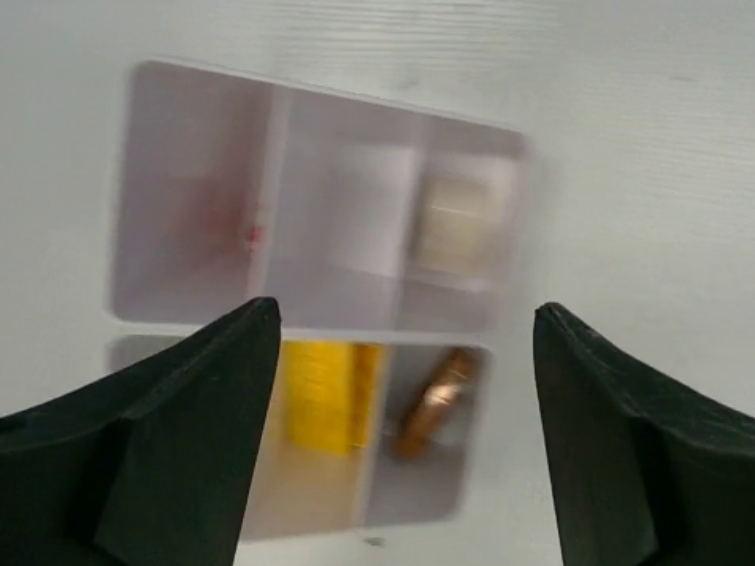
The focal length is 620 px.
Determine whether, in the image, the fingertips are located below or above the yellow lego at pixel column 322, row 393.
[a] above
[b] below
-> a
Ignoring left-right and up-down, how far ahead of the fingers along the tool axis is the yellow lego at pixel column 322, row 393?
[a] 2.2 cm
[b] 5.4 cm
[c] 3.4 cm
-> b
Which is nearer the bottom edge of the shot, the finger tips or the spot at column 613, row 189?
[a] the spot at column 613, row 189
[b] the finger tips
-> b
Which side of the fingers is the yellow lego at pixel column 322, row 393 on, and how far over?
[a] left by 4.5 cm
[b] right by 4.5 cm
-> a
